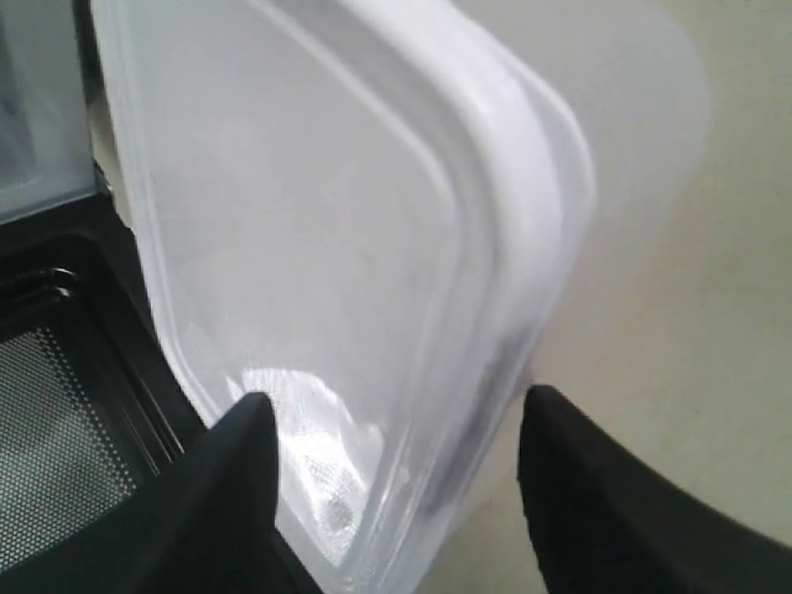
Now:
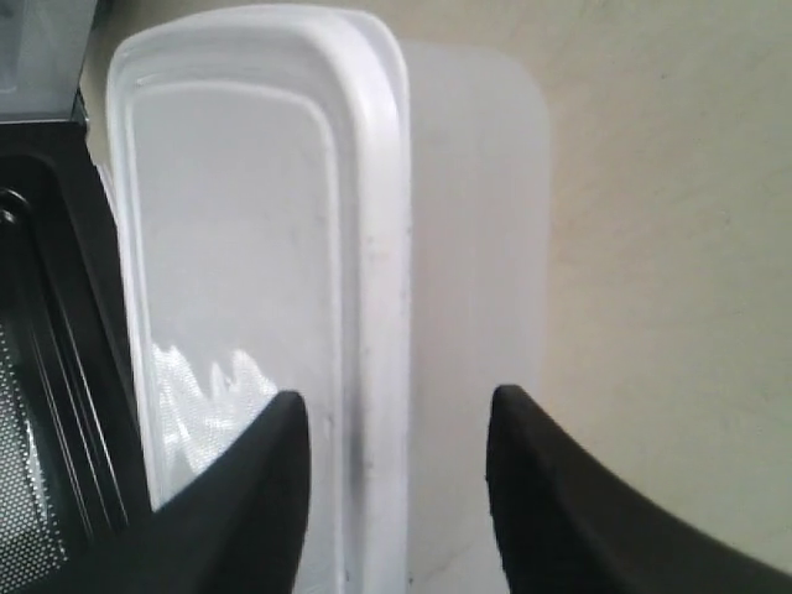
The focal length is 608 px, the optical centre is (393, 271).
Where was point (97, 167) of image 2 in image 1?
[130, 228]
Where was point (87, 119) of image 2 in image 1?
[109, 187]
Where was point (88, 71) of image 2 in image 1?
[99, 143]
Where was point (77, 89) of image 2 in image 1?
[93, 162]
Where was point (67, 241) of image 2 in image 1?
[120, 302]
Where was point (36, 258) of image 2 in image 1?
[97, 323]
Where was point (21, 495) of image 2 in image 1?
hidden
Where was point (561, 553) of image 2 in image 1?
on the gripper
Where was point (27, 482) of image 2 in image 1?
hidden
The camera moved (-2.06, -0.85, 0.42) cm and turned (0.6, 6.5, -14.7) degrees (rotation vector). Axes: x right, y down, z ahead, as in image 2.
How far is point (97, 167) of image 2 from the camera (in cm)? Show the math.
In image 1: (130, 228)
Lens distortion: small
Without the rotation = (130, 228) rotated by (-0.6, -6.5, 14.7) degrees = (65, 154)
Disparity in x = 65 - 97 = -32 px
Pixels from centre = 65 - 393 = -328 px
Depth = (focal length * move right - pixels from centre * move ahead) / disparity = (608 * (-2.06) - (-328) * 0.42) / (-32) = (-1252.48 - (-137.76)) / (-32) = -1114.72 / (-32) = 34.8 cm
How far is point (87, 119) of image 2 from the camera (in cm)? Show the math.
In image 1: (109, 187)
Lens distortion: small
Without the rotation = (109, 187) rotated by (-0.6, -6.5, 14.7) degrees = (54, 106)
Disparity in x = 54 - 87 = -33 px
Pixels from centre = 54 - 393 = -339 px
Depth = (focal length * move right - pixels from centre * move ahead) / disparity = (608 * (-2.06) - (-339) * 0.42) / (-33) = (-1252.48 - (-142.38)) / (-33) = -1110.1 / (-33) = 33.6 cm
